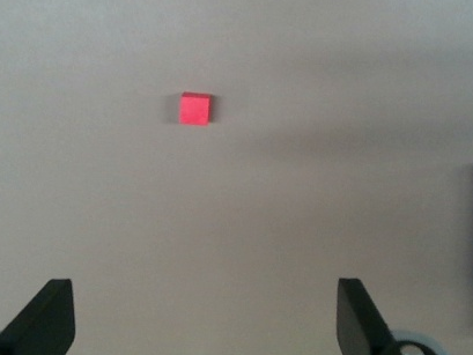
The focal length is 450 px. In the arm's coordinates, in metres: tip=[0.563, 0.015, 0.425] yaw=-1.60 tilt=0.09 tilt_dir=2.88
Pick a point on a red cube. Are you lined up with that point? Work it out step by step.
Red cube: pixel (193, 104)
Going straight down, the gripper lands at: (233, 129)
Gap right in the picture ≈ -0.048 m
Gap up in the picture ≈ 0.036 m
Picture right, in the arm's axes = (cos(yaw), sin(yaw)) = (cos(-1.60), sin(-1.60)) = (-0.029, -1.000)
Picture up, in the arm's axes = (-sin(yaw), cos(yaw)) = (1.000, -0.029)
Move = gap right * picture right + gap up * picture up = -0.048 * (-0.029, -1.000) + 0.036 * (1.000, -0.029) = (0.037, 0.047) m
Goal = tip + move = (0.563, 0.015) + (0.037, 0.047) = (0.600, 0.062) m
Length of the move = sqrt(0.037^2 + 0.047^2) = 0.060 m
Lined up (within 0.02 m)? 0.060 >= 0.02, so no
